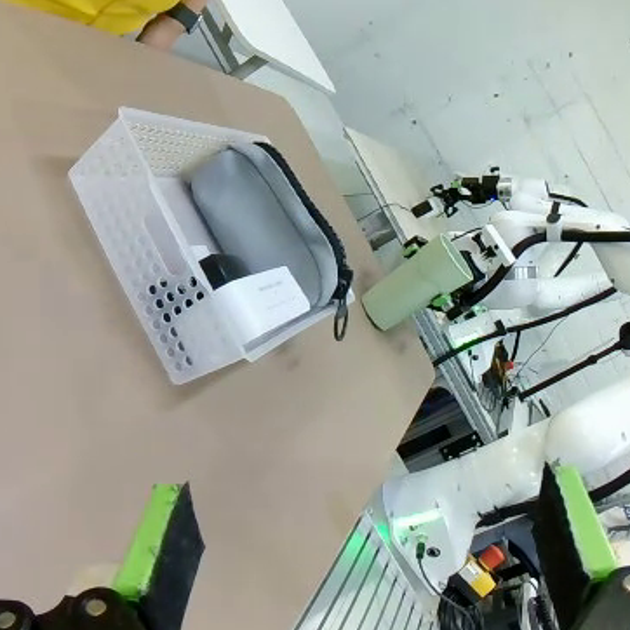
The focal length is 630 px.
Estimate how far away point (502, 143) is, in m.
3.328
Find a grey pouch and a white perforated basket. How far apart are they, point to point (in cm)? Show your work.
Grey pouch: pixel (254, 206), depth ≈ 62.4 cm
White perforated basket: pixel (127, 180), depth ≈ 44.5 cm
Gap across the image ≈ 7.7 cm
Depth gap = 62.4 − 44.5 = 17.9 cm
Distance = √(gap across the image² + depth gap²) = √(7.7² + 17.9²) = 19.5 cm
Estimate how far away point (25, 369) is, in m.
0.350
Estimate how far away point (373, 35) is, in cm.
348.6
